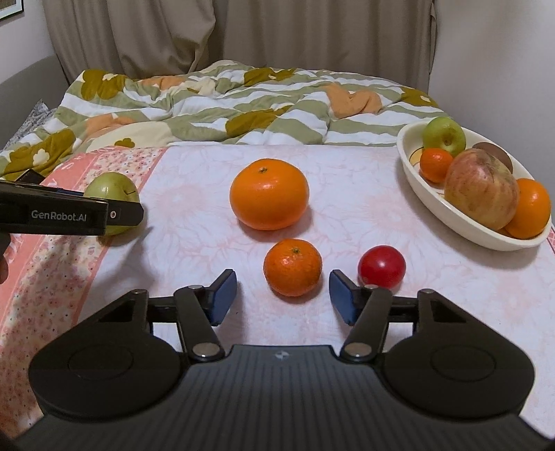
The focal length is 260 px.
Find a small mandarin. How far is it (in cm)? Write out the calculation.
Location: (292, 267)
Endpoints: (263, 267), (322, 267)
Span in the image = 322 − 263 = 59 px
Physical span ≈ 3.6 cm
Distance from the camera = focal length × physical span / span in the image = 260 × 3.6 / 59 = 15.9 cm
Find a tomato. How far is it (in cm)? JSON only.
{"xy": [381, 266], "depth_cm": 14.9}
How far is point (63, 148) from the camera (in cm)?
65.9
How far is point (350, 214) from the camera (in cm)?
21.1
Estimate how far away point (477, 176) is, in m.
0.15
